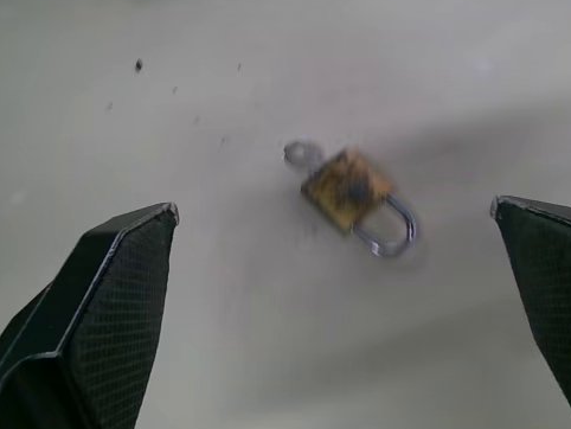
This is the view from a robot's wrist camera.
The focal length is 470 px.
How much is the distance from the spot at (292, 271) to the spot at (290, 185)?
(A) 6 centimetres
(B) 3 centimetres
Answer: (B)
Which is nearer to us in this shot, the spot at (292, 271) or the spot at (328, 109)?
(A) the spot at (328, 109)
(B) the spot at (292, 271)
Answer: (B)
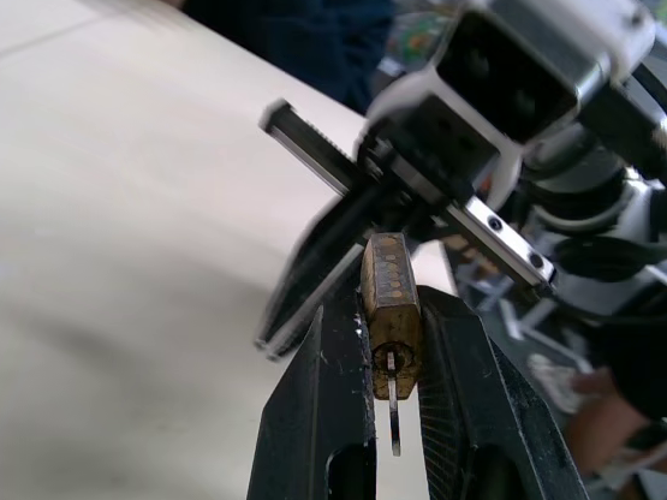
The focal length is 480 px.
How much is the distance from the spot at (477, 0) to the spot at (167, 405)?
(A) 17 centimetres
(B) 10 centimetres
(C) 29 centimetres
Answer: (A)
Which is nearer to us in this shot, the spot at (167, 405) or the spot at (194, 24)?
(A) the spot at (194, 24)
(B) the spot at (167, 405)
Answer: (B)
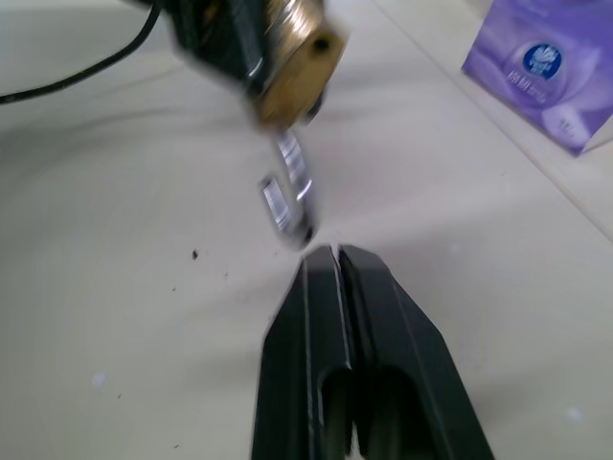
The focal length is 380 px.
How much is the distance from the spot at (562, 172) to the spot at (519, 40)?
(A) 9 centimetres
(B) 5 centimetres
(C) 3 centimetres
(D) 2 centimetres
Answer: (A)
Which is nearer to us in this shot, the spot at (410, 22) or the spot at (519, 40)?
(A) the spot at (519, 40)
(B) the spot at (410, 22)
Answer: (A)
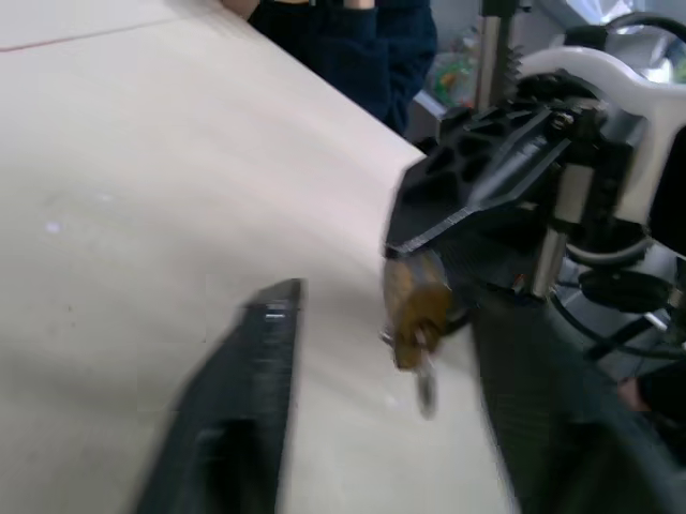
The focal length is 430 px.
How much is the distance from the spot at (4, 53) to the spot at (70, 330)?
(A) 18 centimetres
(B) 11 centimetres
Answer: (A)
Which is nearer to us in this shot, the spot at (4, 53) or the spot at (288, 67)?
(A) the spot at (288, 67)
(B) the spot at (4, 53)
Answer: (B)
